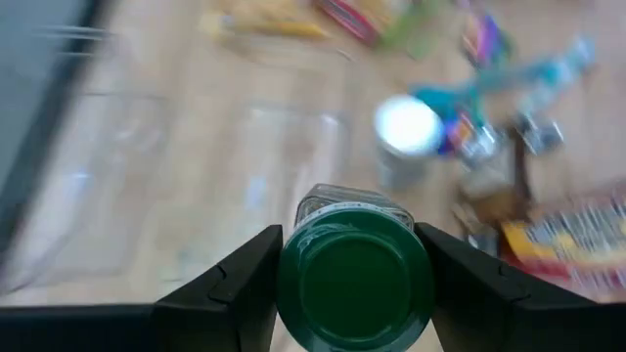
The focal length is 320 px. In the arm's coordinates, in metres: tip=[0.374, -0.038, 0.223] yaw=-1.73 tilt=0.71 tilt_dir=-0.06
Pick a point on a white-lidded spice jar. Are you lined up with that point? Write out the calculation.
White-lidded spice jar: at (408, 132)
Spot straight below the gripper: (344, 233)
Gap right in the image ~ 0.050 m
Gap up in the image ~ 0.096 m
Image right, in the arm's axes = (cos(yaw), sin(yaw)) = (cos(-1.73), sin(-1.73)) = (-0.159, -0.987)
Image up, in the arm's axes = (-sin(yaw), cos(yaw)) = (0.987, -0.159)
Move = gap right * image right + gap up * image up = 0.050 * (-0.159, -0.987) + 0.096 * (0.987, -0.159) = (0.087, -0.065) m
Goal = tip + move = (0.374, -0.038) + (0.087, -0.065) = (0.461, -0.103) m
Distance to move = sqrt(0.087**2 + (-0.065)**2) = 0.109 m
Lined up (within 0.02 m)? 0.109 >= 0.02, so no
